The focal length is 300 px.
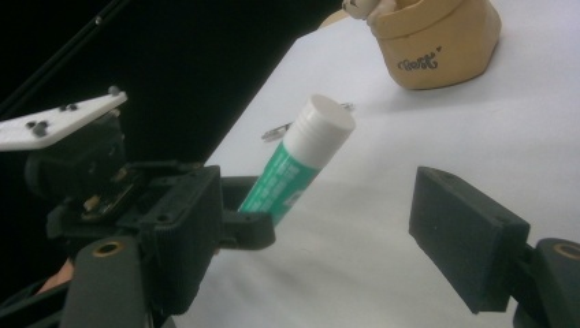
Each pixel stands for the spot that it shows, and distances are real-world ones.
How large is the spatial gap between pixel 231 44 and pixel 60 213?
1.265 metres

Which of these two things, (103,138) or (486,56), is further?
(486,56)

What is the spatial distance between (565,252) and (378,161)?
0.599 feet

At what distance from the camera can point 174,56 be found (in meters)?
1.178

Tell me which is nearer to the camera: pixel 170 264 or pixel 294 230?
pixel 170 264

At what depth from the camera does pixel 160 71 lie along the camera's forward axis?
115.3 cm

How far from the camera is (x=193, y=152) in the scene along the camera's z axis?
1244 millimetres

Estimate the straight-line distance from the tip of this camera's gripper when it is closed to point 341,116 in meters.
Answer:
0.042

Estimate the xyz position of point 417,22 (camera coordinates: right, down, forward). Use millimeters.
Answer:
(88, -97, 203)

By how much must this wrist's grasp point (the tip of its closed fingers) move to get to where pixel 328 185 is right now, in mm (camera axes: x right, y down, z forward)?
(26, 12, 154)

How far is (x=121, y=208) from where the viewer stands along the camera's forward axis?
0.593 feet

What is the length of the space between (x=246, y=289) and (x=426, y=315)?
5.88 inches

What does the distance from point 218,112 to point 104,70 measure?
0.437 metres

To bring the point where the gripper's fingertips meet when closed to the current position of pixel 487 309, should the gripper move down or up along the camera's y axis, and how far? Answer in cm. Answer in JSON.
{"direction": "down", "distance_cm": 2.9}

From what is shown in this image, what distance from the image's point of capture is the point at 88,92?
40.37 inches

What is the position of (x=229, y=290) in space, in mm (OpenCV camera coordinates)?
(-54, 113, 265)

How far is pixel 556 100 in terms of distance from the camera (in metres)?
0.175

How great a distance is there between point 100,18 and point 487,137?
1267 mm

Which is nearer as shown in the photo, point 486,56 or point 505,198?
point 505,198

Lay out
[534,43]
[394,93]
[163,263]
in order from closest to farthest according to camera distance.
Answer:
[163,263] < [534,43] < [394,93]

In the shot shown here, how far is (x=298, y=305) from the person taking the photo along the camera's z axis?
0.676 ft

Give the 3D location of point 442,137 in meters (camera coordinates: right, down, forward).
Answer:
(0.110, -0.019, 0.214)

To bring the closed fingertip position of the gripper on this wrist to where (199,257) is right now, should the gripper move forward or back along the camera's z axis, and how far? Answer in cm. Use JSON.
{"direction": "back", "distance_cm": 3.6}

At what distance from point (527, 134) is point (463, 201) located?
0.139m

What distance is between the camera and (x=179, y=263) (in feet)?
0.219

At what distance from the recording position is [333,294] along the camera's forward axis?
0.194m

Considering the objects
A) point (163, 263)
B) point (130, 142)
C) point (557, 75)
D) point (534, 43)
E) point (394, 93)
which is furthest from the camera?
point (130, 142)
